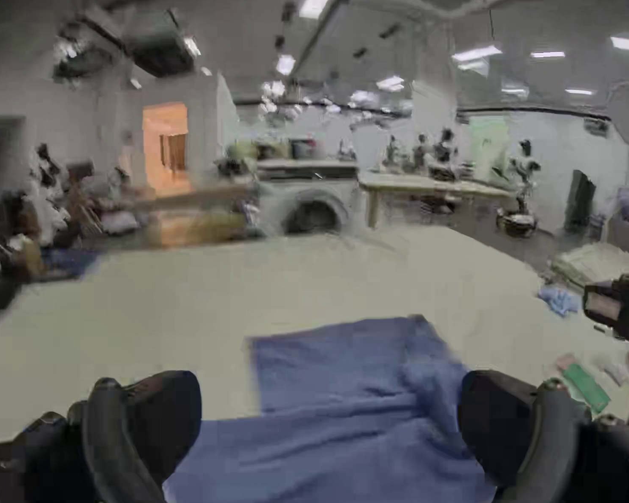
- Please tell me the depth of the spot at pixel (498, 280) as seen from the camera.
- 63.7 centimeters
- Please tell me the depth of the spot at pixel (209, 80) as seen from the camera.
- 468.1 centimeters
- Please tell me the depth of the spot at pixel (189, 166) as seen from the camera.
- 536.2 centimeters
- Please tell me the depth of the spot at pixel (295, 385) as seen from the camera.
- 33.2 centimeters
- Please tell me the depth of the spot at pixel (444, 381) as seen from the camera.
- 30.6 centimeters
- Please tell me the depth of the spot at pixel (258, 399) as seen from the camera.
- 31.5 centimeters
